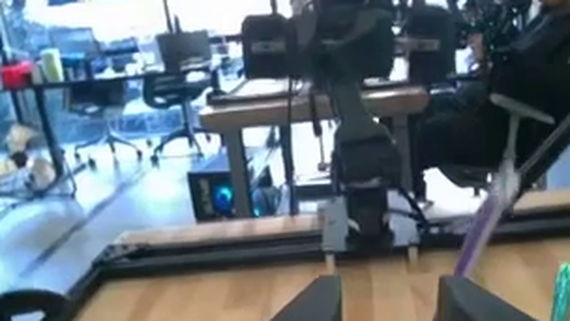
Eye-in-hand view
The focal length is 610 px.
> Find the distance between the point at (25, 256) and the camera.
3.83 m.
> between the point at (19, 77) and the point at (338, 267) which is further from camera
The point at (19, 77).
> Taking 10 m as the threshold, is the point at (17, 192) beyond it from the camera? Answer yes or no.
No.
> How far is the point at (452, 233) from where the picture was taken?
0.80 m.
> Is the point at (554, 87) nearer the camera than the point at (374, 149) is? Answer yes or no.
No.
